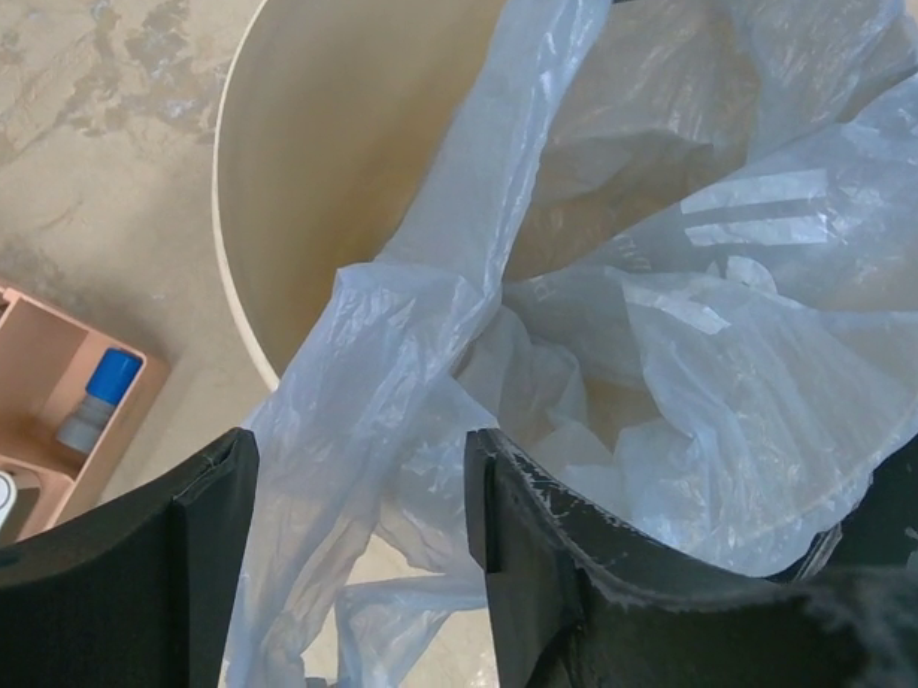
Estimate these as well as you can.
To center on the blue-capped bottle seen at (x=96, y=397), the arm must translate left.
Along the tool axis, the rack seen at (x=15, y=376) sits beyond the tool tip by 151 millimetres.
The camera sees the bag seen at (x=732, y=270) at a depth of 253 millimetres.
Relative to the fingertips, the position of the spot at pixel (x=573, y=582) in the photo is lower.
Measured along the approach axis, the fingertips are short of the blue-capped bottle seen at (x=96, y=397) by 154 millimetres.
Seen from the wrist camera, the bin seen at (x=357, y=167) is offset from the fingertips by 11 millimetres to the left.
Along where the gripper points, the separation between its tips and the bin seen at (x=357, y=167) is 160 millimetres.
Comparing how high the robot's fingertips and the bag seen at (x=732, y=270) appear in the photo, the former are lower.
